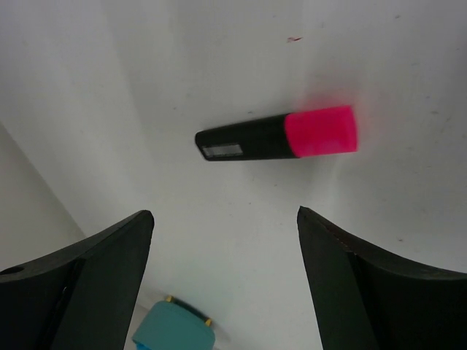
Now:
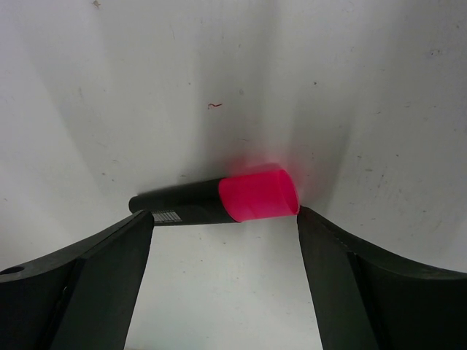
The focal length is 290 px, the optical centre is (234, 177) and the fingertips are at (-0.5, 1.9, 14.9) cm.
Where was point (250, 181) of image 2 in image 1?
[318, 116]
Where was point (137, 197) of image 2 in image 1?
[203, 132]
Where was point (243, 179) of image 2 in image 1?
[309, 115]
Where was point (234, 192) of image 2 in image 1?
[299, 128]
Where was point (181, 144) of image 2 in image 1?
[254, 79]
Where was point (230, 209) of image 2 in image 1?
[293, 144]
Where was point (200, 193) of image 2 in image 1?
[265, 127]
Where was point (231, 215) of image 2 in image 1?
[293, 151]
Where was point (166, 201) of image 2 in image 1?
[232, 134]
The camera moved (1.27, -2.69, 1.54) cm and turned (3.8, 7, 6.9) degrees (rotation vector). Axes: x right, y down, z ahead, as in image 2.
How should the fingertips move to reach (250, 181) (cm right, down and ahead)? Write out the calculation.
In image 1: (318, 116)
Lens distortion: small
Without the rotation = (318, 116) rotated by (-3.8, -7, -6.9) degrees = (274, 130)
Disparity in y = 130 - 181 = -51 px
Pixels from centre = 130 - 177 = -47 px
Depth = (focal length * move down - pixels from centre * move ahead) / disparity = (290 * (-2.69) - (-47) * 1.54) / (-51) = (-780.1 - (-72.38)) / (-51) = -707.72 / (-51) = 13.9 cm
Right of the camera = (x - centre x) * depth / focal length = (250 - 234) * 13.9 / 290 = 0.8 cm
Down from the camera = (y - centre y) * depth / focal length = (181 - 177) * 13.9 / 290 = 0.2 cm
From the fingertips = (right, down, depth) - fingertips = (0.8, 0.2, 13.9) - (-0.5, 1.9, 14.9) = (1.3, -1.7, -1.0) cm
Between the fingers? no
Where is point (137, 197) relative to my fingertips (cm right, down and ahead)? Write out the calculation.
In image 1: (203, 132)
Lens distortion: small
Without the rotation = (203, 132) rotated by (-3.8, -7, -6.9) degrees = (163, 157)
Disparity in y = 157 - 197 = -40 px
Pixels from centre = 157 - 177 = -20 px
Depth = (focal length * move down - pixels from centre * move ahead) / disparity = (290 * (-2.69) - (-20) * 1.54) / (-40) = (-780.1 - (-30.8)) / (-40) = -749.3 / (-40) = 18.7 cm
Right of the camera = (x - centre x) * depth / focal length = (137 - 234) * 18.7 / 290 = -6.3 cm
Down from the camera = (y - centre y) * depth / focal length = (197 - 177) * 18.7 / 290 = 1.3 cm
From the fingertips = (right, down, depth) - fingertips = (-6.3, 1.3, 18.7) - (-0.5, 1.9, 14.9) = (-5.8, -0.6, 3.8) cm
Between the fingers? no
